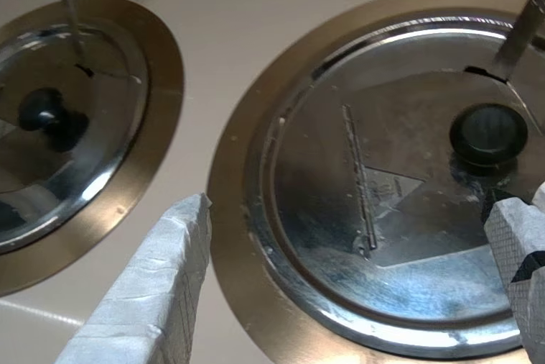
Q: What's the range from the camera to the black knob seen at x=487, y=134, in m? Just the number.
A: 0.264
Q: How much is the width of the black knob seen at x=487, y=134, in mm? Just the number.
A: 44
